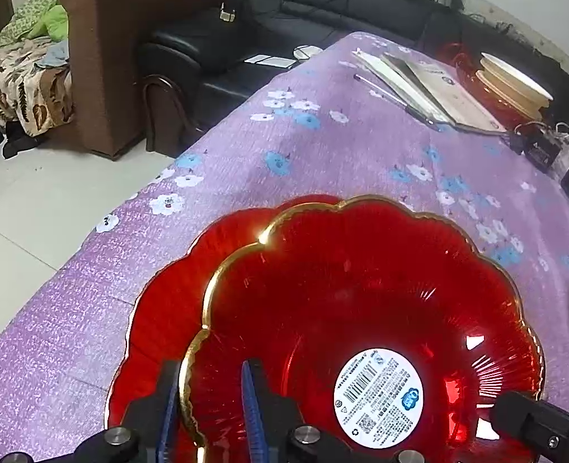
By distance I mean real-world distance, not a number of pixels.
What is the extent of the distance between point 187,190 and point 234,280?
0.119 metres

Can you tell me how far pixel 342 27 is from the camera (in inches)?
51.28

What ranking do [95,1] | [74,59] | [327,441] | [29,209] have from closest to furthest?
1. [327,441]
2. [95,1]
3. [74,59]
4. [29,209]

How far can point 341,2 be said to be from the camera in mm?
1250

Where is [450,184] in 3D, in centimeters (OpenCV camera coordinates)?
(16.5, -5.0, 31.0)

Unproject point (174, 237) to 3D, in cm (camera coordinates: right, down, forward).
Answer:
(-6.3, 0.3, 19.0)

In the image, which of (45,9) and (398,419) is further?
(45,9)

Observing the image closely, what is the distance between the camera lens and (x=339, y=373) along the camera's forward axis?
0.134 metres

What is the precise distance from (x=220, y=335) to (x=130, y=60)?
1.329m

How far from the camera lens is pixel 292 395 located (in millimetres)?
125

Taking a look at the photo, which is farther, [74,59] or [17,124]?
[17,124]

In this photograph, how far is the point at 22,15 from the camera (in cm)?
145.6

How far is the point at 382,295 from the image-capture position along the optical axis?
5.84 inches

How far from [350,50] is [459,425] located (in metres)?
0.543

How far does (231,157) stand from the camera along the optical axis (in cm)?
25.1

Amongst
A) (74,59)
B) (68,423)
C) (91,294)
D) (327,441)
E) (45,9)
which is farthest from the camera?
(45,9)

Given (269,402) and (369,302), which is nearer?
(269,402)

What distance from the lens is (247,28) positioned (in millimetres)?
1315

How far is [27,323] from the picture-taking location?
139 millimetres

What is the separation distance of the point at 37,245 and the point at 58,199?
239mm

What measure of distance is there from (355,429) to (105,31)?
1268 millimetres

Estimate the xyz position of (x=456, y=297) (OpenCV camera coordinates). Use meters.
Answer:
(0.082, 0.027, 0.146)

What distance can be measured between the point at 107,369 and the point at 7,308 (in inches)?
41.80
